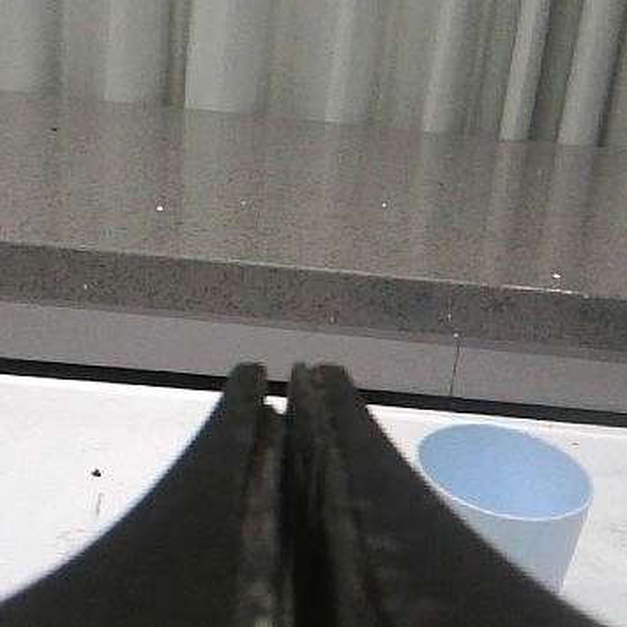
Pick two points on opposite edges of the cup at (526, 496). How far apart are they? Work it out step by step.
Actual size ≈ 7.8 cm
Edges: (440, 427), (578, 538)
Size in pixels = √((578 − 440)² + (538 − 427)²) = 177 px
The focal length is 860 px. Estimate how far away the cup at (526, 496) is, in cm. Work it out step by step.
Distance from the camera = focal length × actual size / size in pixels = 860 × 7.8 / 177 = 37.9 cm
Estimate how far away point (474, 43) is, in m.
1.168
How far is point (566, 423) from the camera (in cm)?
60.6
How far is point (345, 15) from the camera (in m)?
1.142
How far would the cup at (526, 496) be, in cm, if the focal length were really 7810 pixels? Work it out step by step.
Distance from the camera = focal length × actual size / size in pixels = 7810 × 7.8 / 177 = 344.2 cm
